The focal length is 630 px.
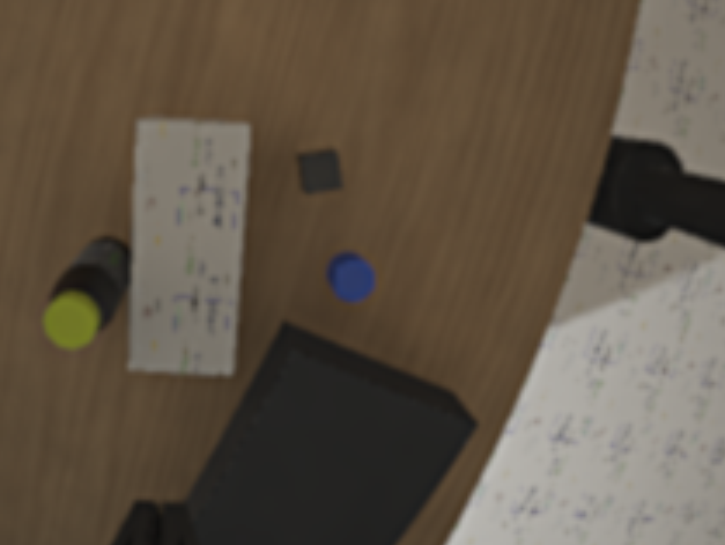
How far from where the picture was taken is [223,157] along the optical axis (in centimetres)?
37.0

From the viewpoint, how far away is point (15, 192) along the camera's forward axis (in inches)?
16.42

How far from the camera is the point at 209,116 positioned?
0.437 meters

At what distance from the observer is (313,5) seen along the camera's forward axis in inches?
17.06

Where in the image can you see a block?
(320, 171)

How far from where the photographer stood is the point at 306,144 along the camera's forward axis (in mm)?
459

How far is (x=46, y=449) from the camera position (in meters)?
0.478

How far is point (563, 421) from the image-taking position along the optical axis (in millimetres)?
1606

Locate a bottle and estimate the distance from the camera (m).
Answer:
(88, 293), 0.339 m

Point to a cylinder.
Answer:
[352, 275]

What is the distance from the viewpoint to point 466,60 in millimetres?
471

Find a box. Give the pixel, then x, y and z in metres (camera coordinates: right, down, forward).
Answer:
(189, 244), at (-0.107, -0.017, 0.379)
